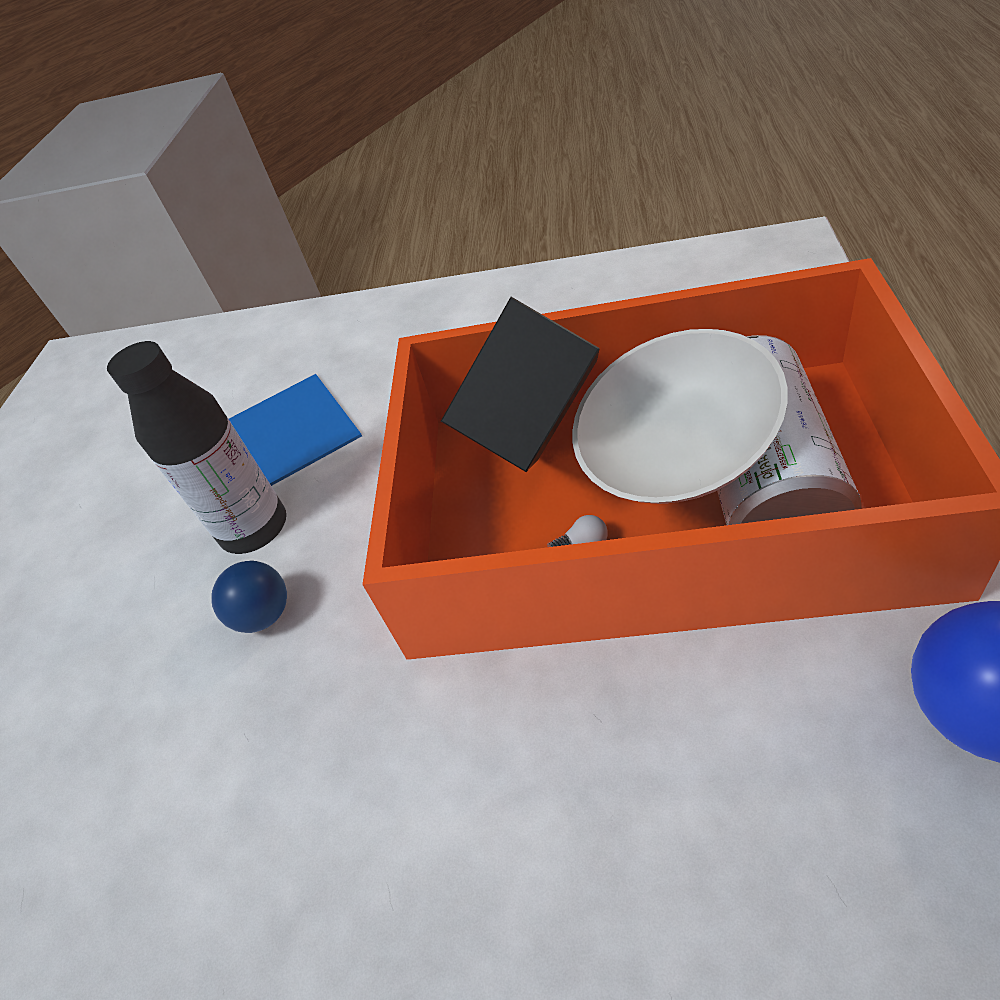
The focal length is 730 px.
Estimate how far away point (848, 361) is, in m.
0.483
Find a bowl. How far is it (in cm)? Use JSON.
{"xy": [680, 416], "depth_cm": 41.0}
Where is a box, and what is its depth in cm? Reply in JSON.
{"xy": [521, 385], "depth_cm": 38.3}
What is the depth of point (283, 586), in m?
0.437
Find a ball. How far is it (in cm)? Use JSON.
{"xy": [249, 596], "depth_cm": 41.7}
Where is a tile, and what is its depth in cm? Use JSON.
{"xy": [294, 429], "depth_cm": 56.4}
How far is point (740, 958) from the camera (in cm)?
29.1
